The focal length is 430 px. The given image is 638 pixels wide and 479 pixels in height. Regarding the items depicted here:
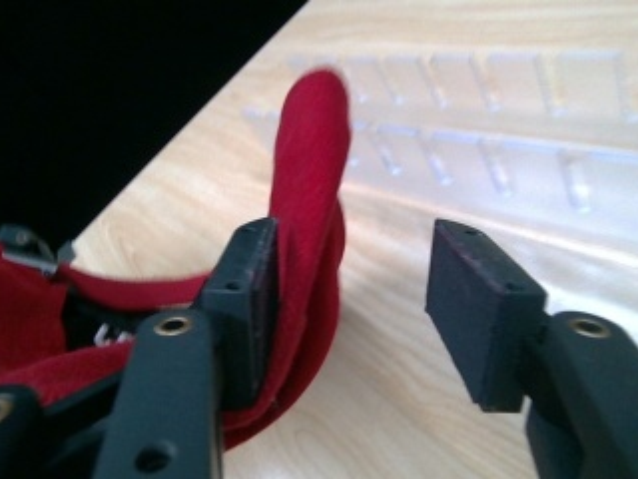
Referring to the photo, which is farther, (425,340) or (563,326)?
(425,340)

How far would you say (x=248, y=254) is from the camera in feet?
0.287

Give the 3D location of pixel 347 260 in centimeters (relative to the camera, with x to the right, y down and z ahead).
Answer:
(2.0, 1.4, 30.1)

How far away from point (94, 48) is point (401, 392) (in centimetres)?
73.7

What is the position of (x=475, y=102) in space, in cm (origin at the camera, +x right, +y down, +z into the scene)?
(11.0, -9.6, 30.2)

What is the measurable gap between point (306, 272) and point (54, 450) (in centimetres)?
5.8

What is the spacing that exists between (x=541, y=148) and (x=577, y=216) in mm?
51

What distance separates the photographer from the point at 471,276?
3.34 inches

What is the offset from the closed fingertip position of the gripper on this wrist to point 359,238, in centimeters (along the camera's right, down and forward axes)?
(2.0, -0.7, 19.4)

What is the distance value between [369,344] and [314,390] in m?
0.043

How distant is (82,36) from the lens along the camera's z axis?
68.7 centimetres

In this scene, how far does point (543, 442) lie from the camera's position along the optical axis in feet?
0.225

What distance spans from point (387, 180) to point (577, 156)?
0.137 metres

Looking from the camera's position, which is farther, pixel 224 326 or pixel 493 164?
pixel 493 164

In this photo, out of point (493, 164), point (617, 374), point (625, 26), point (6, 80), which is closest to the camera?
point (617, 374)

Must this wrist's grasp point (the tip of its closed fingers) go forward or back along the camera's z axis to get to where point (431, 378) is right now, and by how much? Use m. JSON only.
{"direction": "forward", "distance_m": 0.115}

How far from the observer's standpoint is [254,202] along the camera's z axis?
0.391 meters

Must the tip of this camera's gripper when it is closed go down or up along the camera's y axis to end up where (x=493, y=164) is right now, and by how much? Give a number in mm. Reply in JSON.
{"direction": "up", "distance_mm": 44}

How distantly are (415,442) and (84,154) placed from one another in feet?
2.551

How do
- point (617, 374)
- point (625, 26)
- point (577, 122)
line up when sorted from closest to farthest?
point (617, 374) < point (577, 122) < point (625, 26)

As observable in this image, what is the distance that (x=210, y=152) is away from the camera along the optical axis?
48.5 centimetres

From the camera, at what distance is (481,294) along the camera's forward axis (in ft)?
0.264

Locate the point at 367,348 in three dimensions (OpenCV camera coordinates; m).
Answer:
(0.029, 0.064, 0.256)

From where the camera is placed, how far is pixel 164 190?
19.05 inches

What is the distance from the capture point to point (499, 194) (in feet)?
0.784

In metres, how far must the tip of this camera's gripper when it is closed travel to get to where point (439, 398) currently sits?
0.140

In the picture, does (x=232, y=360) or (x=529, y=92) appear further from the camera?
(x=529, y=92)
